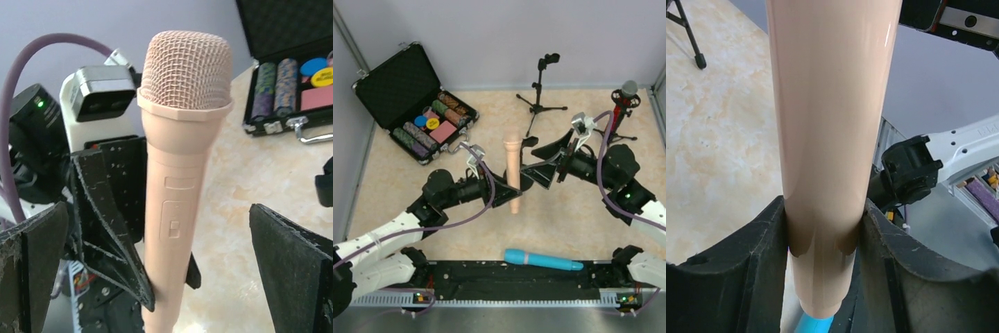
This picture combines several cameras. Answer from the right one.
How far do I shift left or right to line up with the beige microphone seen at (831, 104)? Answer: 0.3 cm right
What's the z-distance of the beige microphone seen at (831, 104) from the camera? Answer: 7.8 cm
